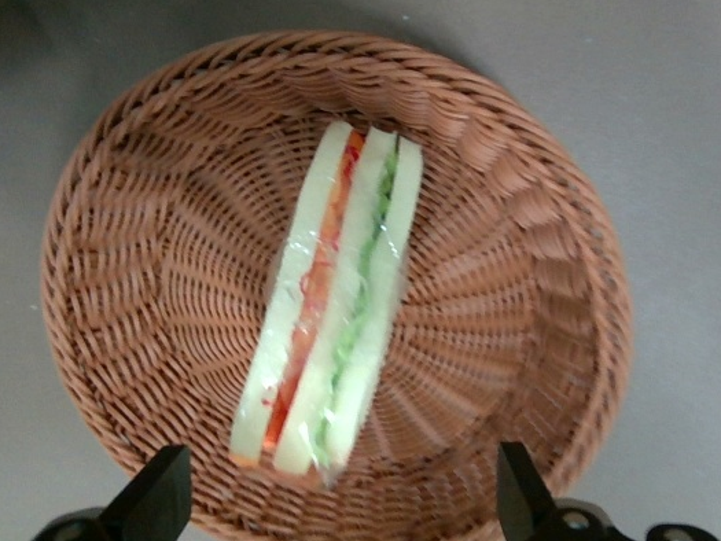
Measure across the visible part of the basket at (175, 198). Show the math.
Real span ≈ 28.7 cm
Edge pixels: (43, 297), (628, 297)
Span in the image = 628 - 43 = 585 px
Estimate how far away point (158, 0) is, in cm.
27.1
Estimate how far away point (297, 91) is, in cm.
24.8
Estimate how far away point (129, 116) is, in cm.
23.2
